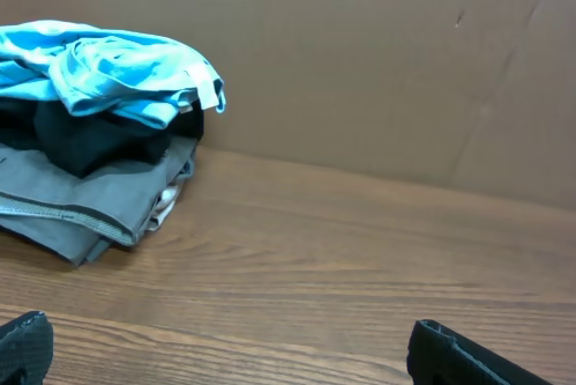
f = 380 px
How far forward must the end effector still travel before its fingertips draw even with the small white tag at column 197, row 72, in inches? Roughly 12.9in.
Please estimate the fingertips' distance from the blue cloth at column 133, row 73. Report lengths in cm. Roughly 30.1cm.
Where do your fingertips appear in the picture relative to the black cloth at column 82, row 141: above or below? Below.
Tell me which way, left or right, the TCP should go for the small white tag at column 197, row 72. Left.
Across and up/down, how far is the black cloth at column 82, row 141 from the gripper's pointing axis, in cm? Left by 13.1cm; down by 2.5cm.
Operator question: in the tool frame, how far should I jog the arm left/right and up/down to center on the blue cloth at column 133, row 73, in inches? Left by 3.6in; up by 1.0in.
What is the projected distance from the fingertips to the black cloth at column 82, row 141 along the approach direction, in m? Roughly 0.244m.
